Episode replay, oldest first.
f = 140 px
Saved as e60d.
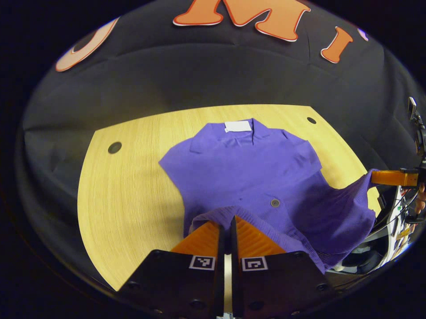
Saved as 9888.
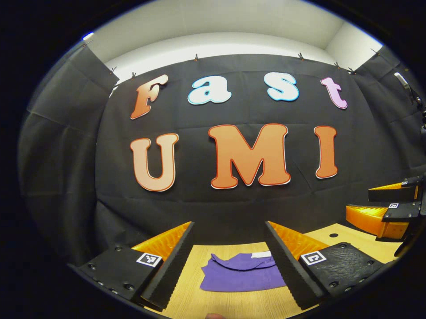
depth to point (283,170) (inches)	23
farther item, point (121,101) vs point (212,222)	point (121,101)
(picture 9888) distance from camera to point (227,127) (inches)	26
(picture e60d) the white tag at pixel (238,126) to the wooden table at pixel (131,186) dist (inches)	17
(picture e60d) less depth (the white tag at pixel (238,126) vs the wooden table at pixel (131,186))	wooden table
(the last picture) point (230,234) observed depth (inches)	25
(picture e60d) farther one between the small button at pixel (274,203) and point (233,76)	point (233,76)
